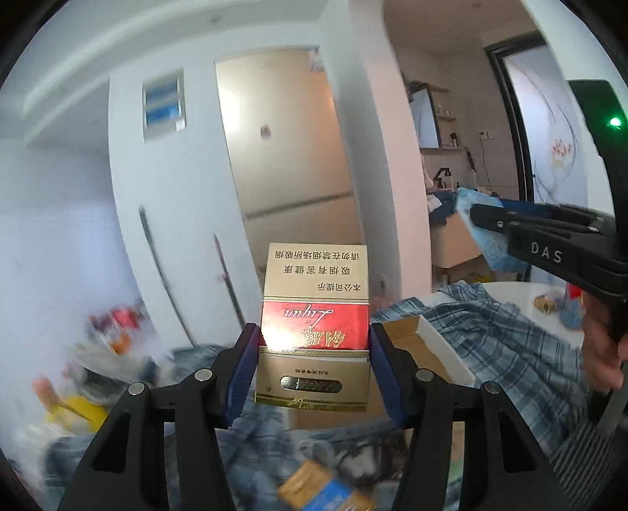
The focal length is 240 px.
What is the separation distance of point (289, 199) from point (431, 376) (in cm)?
101.3

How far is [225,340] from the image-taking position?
1.665m

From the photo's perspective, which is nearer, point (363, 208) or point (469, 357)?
point (469, 357)

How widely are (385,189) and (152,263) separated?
1.571 metres

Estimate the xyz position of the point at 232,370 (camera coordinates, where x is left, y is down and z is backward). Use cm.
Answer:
(3.0, 3.9, -7.9)

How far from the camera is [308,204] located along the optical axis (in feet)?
3.426

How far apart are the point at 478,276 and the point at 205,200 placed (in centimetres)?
242.6

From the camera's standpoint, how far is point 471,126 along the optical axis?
1530mm

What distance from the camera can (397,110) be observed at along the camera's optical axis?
42.68 inches

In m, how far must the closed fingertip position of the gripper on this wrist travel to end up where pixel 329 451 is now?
0.188

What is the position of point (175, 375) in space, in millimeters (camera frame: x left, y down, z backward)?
(255, 204, -358)

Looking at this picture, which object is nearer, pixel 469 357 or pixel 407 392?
pixel 407 392

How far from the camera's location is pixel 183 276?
1470mm

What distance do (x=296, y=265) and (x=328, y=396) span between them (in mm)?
69

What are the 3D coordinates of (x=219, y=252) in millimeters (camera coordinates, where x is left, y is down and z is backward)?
(494, -68, -1193)

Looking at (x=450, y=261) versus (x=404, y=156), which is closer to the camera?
(x=404, y=156)

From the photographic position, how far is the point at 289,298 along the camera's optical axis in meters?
0.121

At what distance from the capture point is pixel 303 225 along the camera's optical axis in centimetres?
106.2

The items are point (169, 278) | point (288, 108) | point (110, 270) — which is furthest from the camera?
point (110, 270)

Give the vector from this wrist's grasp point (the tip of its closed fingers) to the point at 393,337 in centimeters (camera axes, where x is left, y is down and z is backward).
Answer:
(-14.3, 9.4, -26.9)

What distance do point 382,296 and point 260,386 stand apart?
1.628 m

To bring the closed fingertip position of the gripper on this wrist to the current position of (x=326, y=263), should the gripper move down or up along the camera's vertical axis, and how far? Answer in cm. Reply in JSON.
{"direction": "up", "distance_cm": 3.6}

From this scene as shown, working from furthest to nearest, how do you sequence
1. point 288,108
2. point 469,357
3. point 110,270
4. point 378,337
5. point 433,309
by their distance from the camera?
point 110,270
point 288,108
point 433,309
point 469,357
point 378,337

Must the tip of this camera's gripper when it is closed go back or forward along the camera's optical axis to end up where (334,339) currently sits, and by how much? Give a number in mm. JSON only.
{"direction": "back", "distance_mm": 19}

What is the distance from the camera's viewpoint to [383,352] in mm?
93

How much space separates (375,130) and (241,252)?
43.88 inches

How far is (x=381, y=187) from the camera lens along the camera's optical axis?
1.295 metres
